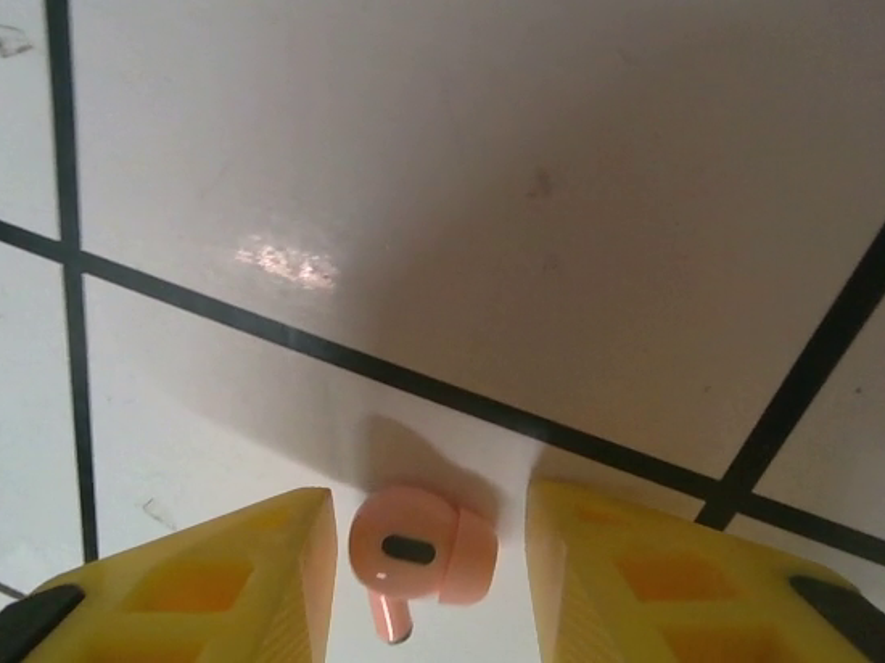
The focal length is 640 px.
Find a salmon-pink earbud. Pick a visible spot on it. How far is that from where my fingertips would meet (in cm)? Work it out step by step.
Where the fingertips would meet: at (428, 518), depth ~ 9.3 cm
Salmon-pink earbud: at (417, 546), depth ~ 9.1 cm
Forward = object depth - fingertip depth = 9.1 - 9.3 = -0.2 cm
Right of the fingertips ~ -0.2 cm
Down from the fingertips ~ 0.3 cm
Distance = sqrt(forward**2 + right**2 + down**2) = sqrt((-0.2)**2 + (-0.2)**2 + 0.3**2) = 0.4 cm
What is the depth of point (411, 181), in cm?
7.5
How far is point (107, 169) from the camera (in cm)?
8.8
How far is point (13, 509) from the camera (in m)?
0.133
